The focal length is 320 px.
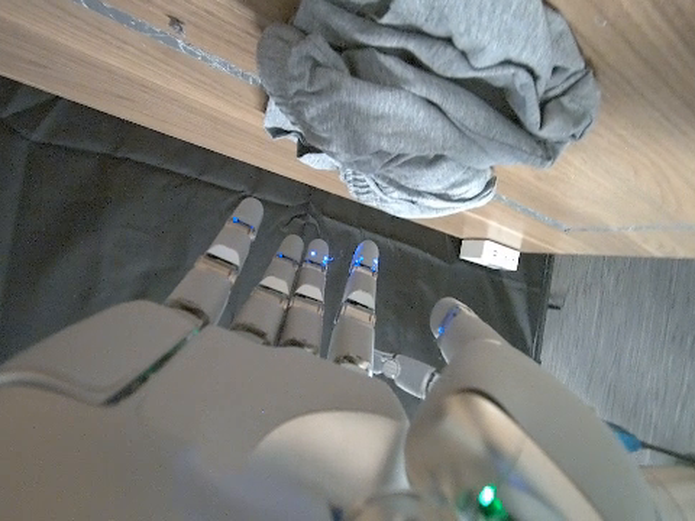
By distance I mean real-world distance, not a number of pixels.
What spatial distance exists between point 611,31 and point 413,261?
0.569m

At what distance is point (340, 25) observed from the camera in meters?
0.188

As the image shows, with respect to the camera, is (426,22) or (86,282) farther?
(86,282)

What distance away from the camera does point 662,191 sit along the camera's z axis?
36.9 centimetres

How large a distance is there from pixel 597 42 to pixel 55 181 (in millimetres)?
574

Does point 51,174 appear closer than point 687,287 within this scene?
Yes

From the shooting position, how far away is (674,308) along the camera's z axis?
60.60 inches

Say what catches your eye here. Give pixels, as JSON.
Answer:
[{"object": "shorts", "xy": [429, 94]}]

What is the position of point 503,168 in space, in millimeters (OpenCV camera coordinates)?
(177, -97, 383)

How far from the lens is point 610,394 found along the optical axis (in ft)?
5.313

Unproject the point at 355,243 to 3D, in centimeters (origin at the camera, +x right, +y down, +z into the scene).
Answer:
(1.4, -3.1, 65.6)

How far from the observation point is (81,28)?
0.838ft

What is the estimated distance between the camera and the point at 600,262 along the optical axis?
1712mm

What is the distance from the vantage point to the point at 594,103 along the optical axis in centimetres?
22.5

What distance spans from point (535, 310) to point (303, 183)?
0.787 m

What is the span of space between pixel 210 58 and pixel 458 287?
28.16 inches

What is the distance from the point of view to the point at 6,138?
1.267 ft

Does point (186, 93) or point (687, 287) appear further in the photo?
point (687, 287)
